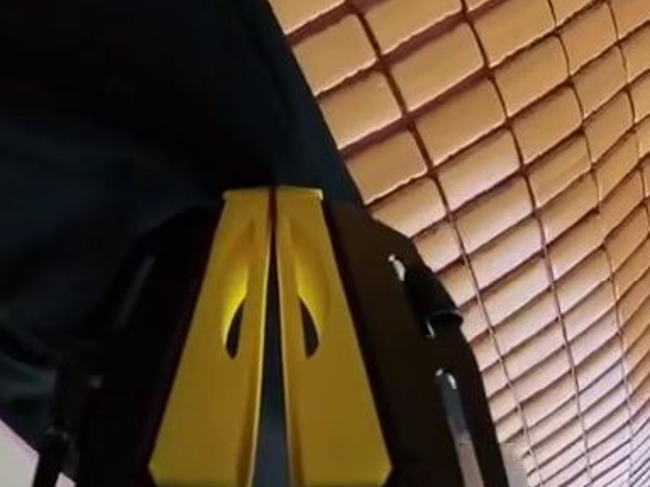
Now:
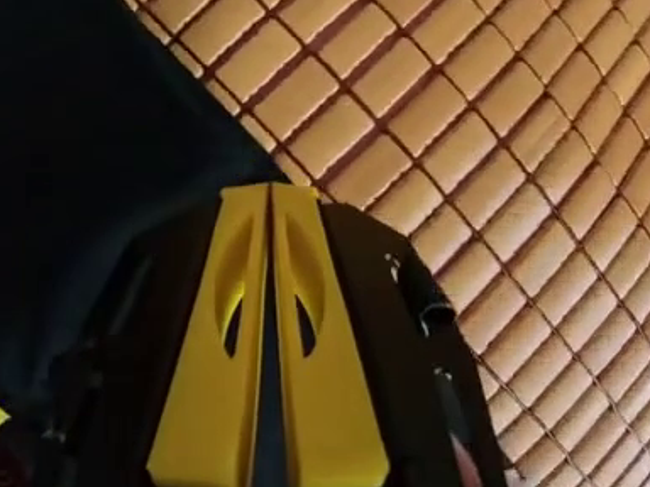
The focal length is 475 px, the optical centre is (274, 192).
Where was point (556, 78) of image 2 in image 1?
[595, 115]
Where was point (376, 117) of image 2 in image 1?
[407, 109]
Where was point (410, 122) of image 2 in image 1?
[440, 124]
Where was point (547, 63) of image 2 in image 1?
[593, 96]
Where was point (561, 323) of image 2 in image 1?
[509, 353]
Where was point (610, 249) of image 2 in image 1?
[576, 294]
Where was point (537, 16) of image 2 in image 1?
[601, 41]
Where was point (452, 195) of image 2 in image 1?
[456, 212]
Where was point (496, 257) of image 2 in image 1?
[475, 283]
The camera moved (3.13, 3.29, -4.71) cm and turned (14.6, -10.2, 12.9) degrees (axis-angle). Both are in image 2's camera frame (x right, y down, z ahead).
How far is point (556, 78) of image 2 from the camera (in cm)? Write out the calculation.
Same point in image 1: (595, 115)
Lens distortion: too large to triangulate
Estimated depth ≈ 22.3 cm
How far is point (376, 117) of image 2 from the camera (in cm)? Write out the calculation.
Same point in image 1: (407, 109)
Lens distortion: small
Without the rotation = (407, 109) rotated by (-14.6, 10.2, -12.9) degrees = (490, 190)
Disparity in x = 490 - 376 = 114 px
Pixels from centre = 490 - 274 = 216 px
Depth = (focal length * move right - pixels from centre * move ahead) / disparity = (475 * 3.13 - 216 * (-4.71)) / 114 = (1486.75 - (-1017.36)) / 114 = 2504.11 / 114 = 22.0 cm
